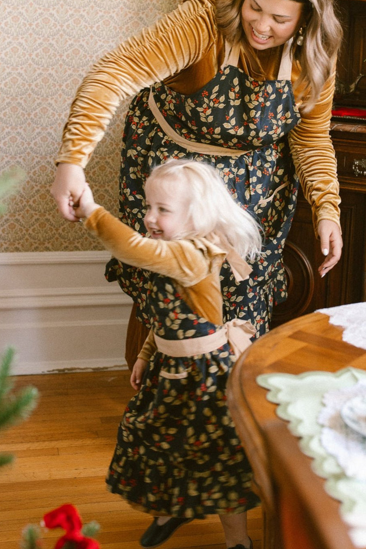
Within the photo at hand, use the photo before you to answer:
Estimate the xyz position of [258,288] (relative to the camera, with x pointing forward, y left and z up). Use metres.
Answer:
(2.13, -0.21, -0.04)

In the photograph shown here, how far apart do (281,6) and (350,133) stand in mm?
686

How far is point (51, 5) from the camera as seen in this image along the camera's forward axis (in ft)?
8.76

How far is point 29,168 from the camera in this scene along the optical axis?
2.78 meters

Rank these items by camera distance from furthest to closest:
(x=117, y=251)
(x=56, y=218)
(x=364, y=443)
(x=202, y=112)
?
(x=56, y=218), (x=202, y=112), (x=117, y=251), (x=364, y=443)

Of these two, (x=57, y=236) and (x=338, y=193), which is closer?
(x=338, y=193)

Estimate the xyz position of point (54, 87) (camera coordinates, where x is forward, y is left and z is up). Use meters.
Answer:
(2.73, 0.46, 0.67)

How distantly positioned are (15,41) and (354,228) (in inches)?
52.9

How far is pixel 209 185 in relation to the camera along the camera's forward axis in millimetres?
1611

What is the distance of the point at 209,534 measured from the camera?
6.37ft

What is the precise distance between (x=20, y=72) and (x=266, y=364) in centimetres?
191

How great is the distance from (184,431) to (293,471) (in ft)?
2.68

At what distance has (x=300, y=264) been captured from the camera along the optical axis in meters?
2.56

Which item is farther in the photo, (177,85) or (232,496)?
(177,85)

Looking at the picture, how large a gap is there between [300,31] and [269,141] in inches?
11.6

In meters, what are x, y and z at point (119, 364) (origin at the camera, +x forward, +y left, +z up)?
(3.00, 0.25, -0.35)

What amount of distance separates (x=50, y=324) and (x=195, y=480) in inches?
53.9

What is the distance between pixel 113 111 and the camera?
1.78 m

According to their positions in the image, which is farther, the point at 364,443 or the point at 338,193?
the point at 338,193

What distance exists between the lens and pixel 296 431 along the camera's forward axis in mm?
930

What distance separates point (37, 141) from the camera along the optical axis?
2761 millimetres

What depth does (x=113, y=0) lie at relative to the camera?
2.72 metres

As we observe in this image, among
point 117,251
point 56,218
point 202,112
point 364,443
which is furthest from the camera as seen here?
point 56,218
